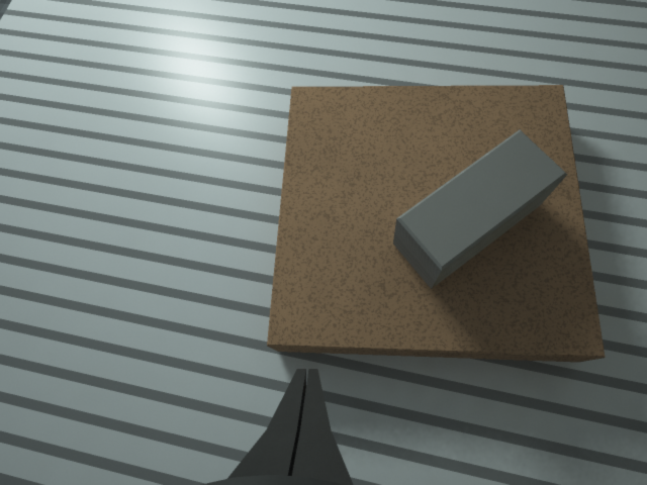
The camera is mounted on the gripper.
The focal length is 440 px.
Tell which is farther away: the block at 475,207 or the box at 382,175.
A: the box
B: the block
A: the box
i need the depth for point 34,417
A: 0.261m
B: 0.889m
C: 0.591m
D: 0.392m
A: 0.261m
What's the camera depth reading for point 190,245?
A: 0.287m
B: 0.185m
A: 0.287m
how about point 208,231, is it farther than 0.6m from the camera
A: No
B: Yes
A: No
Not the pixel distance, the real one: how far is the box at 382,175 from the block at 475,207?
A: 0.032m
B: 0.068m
B: 0.068m
